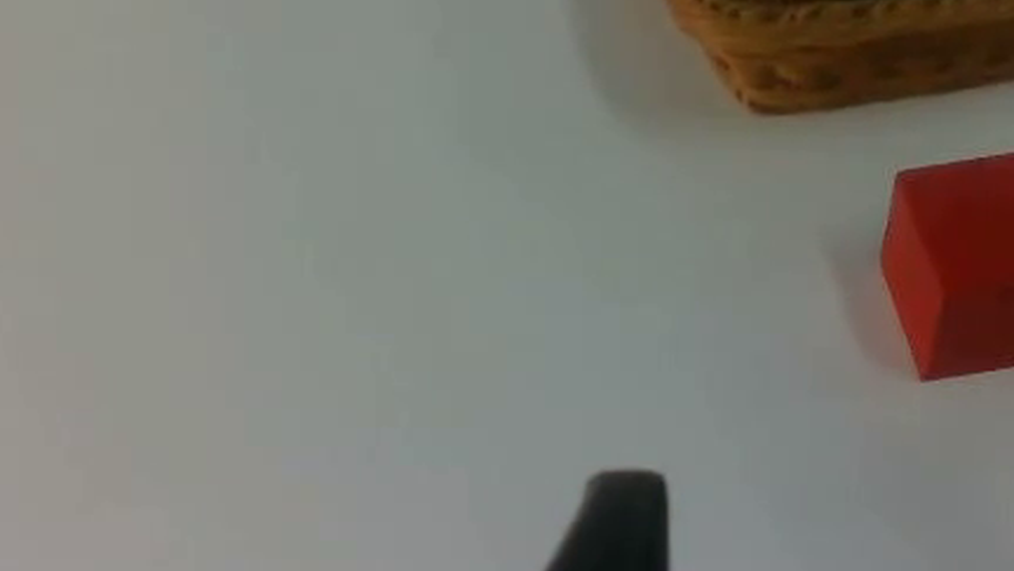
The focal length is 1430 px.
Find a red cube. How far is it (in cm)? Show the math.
Position in the image: (989, 264)
Opposite edges: (972, 160), (1004, 366)
Size in the image = sqrt((1004 - 972)^2 + (366 - 160)^2) = 208 px
Real size: about 6.6 cm
Distance = focal length * real size / size in the image = 1430 * 6.6 / 208 = 45.4 cm
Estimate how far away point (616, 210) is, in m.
0.504
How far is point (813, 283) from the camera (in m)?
0.486
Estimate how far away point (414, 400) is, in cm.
45.4
